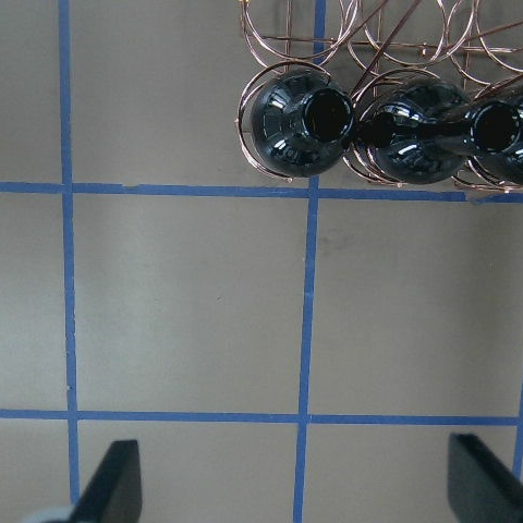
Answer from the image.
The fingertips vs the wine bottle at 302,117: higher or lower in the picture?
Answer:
In the picture, the fingertips appear lower than the wine bottle at 302,117.
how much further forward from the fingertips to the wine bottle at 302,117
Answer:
Close to 96 millimeters.
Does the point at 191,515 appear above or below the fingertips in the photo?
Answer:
In the photo, the point at 191,515 is below the fingertips.
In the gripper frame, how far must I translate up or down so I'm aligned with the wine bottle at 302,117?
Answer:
Go 121 millimeters up.
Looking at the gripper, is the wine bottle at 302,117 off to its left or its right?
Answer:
The wine bottle at 302,117? right.
